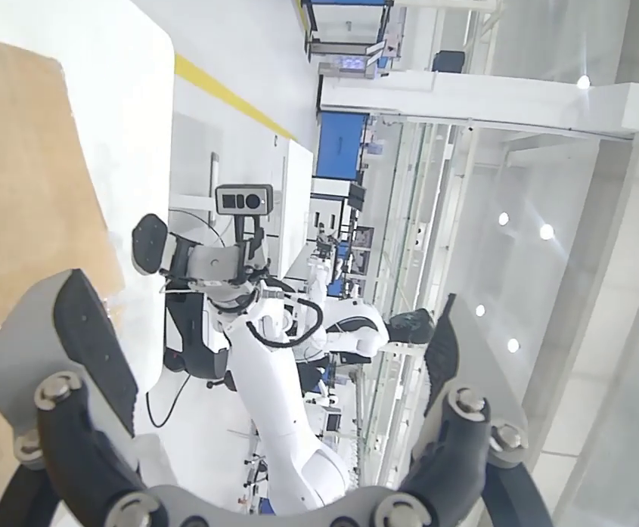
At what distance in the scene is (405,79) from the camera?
5.79 meters

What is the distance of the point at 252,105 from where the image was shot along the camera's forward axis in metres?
3.11

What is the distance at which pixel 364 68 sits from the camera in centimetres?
582.8

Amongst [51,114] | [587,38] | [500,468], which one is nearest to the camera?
[500,468]

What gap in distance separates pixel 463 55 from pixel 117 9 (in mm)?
6698

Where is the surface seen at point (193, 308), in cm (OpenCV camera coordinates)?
(-63.9, 22.6, 177.7)

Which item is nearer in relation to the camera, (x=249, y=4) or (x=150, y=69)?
(x=150, y=69)

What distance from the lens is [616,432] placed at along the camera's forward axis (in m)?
5.46

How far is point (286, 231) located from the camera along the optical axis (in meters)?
1.59

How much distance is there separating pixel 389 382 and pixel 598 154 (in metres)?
4.83

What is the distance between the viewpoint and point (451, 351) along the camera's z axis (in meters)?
0.11

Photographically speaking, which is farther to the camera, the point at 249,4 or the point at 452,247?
the point at 452,247

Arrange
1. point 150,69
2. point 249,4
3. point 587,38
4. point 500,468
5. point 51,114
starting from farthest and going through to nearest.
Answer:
point 587,38 → point 249,4 → point 150,69 → point 51,114 → point 500,468

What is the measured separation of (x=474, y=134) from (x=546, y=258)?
232.3 centimetres

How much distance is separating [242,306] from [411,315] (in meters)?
1.78

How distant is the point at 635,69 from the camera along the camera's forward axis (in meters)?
5.19

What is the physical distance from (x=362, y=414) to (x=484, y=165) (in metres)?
4.80

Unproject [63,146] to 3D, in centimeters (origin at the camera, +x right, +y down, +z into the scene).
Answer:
(-11.9, -5.6, 15.4)

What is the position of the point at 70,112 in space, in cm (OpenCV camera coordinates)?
(-12.0, -7.4, 16.1)

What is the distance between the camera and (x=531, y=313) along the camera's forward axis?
6.39m

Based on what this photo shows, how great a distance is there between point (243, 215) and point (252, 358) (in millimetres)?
187

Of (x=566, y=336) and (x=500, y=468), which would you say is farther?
(x=566, y=336)

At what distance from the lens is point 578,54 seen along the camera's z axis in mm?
5377
